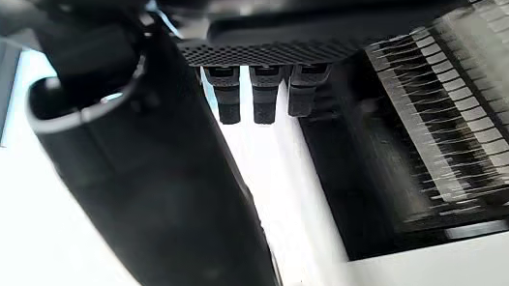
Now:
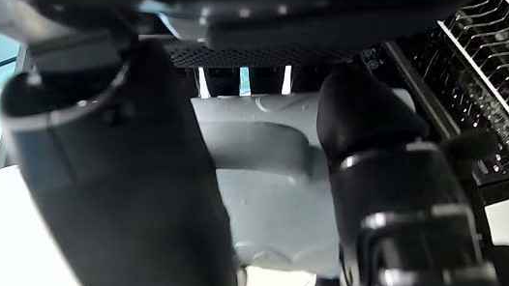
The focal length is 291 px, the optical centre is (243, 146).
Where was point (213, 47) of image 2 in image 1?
on the gripper
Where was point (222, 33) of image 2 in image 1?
on the gripper
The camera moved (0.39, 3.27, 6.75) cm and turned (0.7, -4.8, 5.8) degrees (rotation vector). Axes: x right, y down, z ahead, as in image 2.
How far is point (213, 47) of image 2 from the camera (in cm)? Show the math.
Match in image 1: it moves with the camera, so can't triangulate
Depth: about 6.6 cm
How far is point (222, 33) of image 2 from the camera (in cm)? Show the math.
Match in image 1: it moves with the camera, so can't triangulate
Depth: about 5.5 cm
